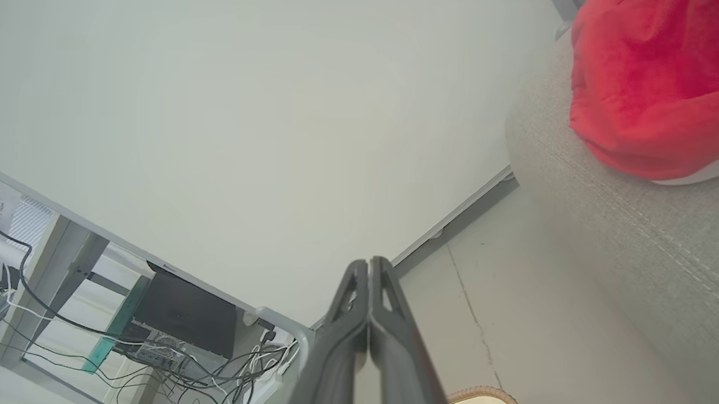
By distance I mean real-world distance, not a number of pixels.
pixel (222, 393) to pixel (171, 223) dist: 96.2 cm
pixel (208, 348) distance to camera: 150.6 cm
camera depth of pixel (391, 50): 64.6 cm
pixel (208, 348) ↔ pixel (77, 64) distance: 129.3 cm
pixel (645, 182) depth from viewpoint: 21.9 cm
